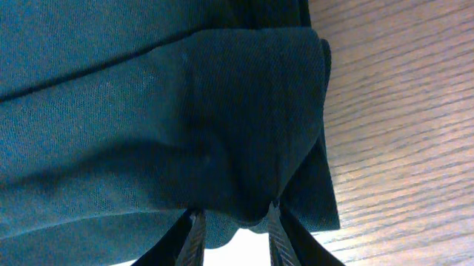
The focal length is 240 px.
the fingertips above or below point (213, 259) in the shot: above
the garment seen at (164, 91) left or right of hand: left
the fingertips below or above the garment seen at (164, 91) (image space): below
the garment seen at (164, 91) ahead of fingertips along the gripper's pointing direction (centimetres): 2.4
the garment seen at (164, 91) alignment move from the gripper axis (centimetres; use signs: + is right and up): (-2.9, 4.5)
